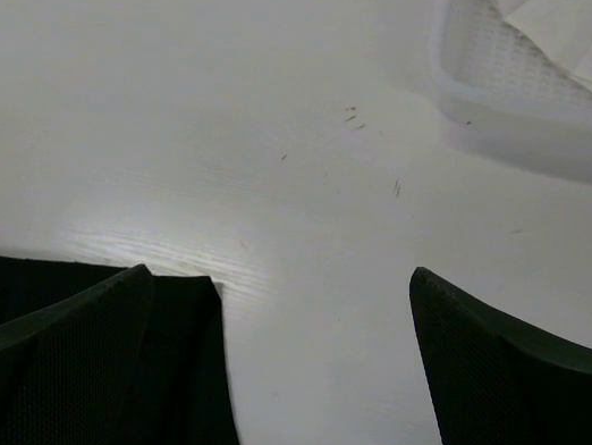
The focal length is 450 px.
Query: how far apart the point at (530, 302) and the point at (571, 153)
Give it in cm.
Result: 15.6 centimeters
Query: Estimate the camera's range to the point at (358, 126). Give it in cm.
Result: 45.9 centimeters
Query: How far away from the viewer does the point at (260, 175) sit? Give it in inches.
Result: 17.8 inches
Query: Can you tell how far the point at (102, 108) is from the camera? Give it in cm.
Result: 48.4 centimeters
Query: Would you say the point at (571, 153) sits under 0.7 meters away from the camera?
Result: yep
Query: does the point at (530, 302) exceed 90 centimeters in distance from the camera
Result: nope
